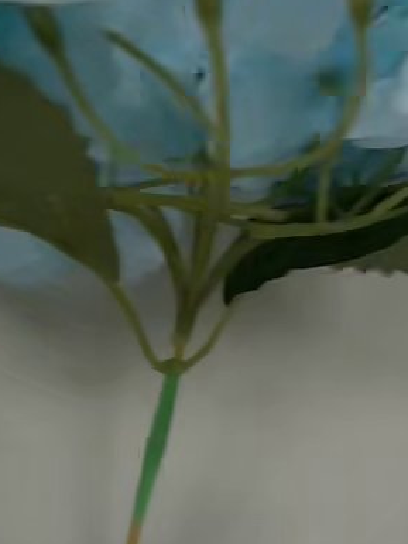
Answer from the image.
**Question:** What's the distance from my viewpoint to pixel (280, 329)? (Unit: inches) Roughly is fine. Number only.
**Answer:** 6

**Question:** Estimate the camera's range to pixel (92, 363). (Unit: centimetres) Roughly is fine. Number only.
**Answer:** 17

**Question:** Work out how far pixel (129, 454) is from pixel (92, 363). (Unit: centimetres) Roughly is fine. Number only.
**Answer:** 3

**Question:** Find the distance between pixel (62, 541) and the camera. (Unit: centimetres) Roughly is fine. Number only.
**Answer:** 17

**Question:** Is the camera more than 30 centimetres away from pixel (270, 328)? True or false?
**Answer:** False

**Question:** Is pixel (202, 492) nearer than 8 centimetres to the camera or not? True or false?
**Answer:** False

